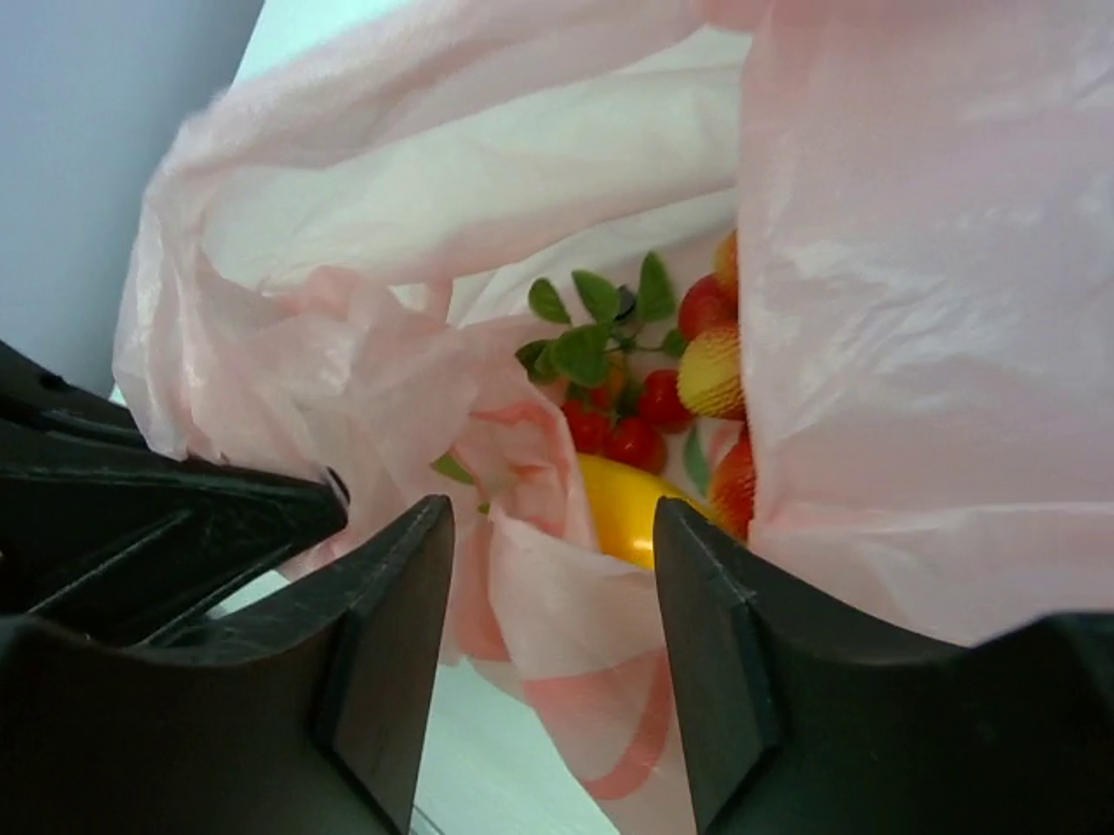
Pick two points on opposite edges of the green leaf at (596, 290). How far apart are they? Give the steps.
Physical size ≈ 2.3 cm
Edge pixels: (587, 272), (612, 321)
Size in pixels = √((612 − 587)² + (321 − 272)²) = 55 px
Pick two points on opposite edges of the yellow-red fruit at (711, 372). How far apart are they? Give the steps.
Physical size ≈ 3.0 cm
Edge pixels: (711, 329), (711, 416)
Size in pixels = 416 − 329 = 87 px
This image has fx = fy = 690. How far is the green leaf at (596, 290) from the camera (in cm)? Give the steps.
Distance = focal length × physical size ÷ size in pixels = 690 × 2.3 ÷ 55 = 28.9 cm
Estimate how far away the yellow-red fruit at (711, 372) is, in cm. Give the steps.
Distance = focal length × physical size ÷ size in pixels = 690 × 3.0 ÷ 87 = 23.8 cm
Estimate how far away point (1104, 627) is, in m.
0.03
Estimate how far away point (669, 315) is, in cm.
30.2
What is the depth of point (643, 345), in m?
0.30
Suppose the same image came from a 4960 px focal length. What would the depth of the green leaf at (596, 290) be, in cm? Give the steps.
Distance = focal length × physical size ÷ size in pixels = 4960 × 2.3 ÷ 55 = 207.4 cm
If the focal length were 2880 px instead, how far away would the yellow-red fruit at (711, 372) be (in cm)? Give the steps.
Distance = focal length × physical size ÷ size in pixels = 2880 × 3.0 ÷ 87 = 99.3 cm
